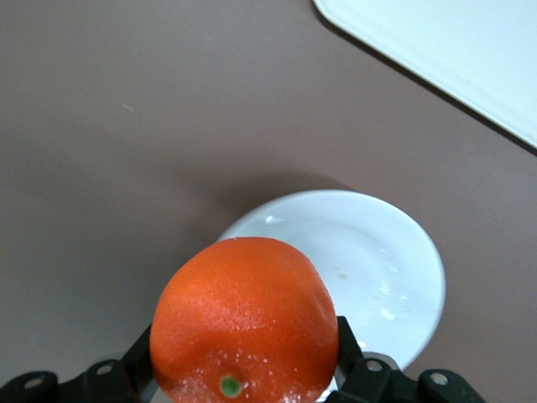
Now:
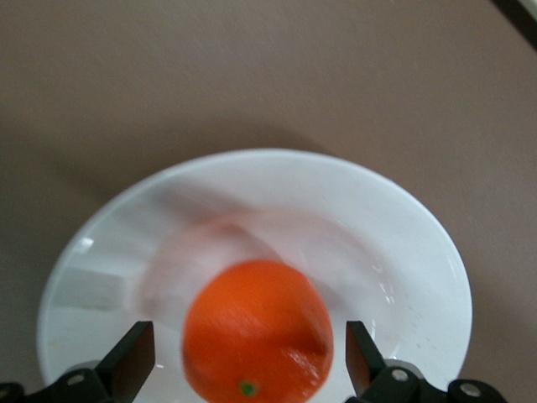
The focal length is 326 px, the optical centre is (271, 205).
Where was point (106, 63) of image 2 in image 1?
[217, 158]
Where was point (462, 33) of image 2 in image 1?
[411, 106]
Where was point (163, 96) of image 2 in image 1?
[247, 169]
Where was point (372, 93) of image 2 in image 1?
[365, 147]
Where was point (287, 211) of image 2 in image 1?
[326, 222]
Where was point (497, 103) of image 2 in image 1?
[441, 139]
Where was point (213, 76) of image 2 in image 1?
[274, 154]
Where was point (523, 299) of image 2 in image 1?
[488, 254]
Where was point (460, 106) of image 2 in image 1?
[418, 144]
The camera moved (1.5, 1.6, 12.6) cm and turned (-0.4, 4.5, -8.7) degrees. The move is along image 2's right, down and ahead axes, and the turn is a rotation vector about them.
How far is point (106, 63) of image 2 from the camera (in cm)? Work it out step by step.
Match in image 1: (217, 158)
Lens distortion: small
Corrected for the turn = (217, 158) rotated by (0.4, -4.5, 8.7) degrees = (198, 145)
Parallax in x = 198 - 106 = 92 px
Pixels from centre = 198 - 271 = -73 px
Depth = (focal length × move right - pixels from centre × move ahead) / parallax = (326 × 1.5 - (-73) × 12.6) / 92 = (489 - (-919.8)) / 92 = 1408.8 / 92 = 15.3 cm
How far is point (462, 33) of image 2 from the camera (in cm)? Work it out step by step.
Match in image 1: (411, 106)
Lens distortion: small
Corrected for the turn = (411, 106) rotated by (0.4, -4.5, 8.7) degrees = (395, 126)
Parallax in y = 126 - 33 = 93 px
Pixels from centre = 126 - 205 = -79 px
Depth = (focal length × move down - pixels from centre × move ahead) / parallax = (326 × 1.6 - (-79) × 12.6) / 93 = (521.6 - (-995.4)) / 93 = 1517 / 93 = 16.3 cm
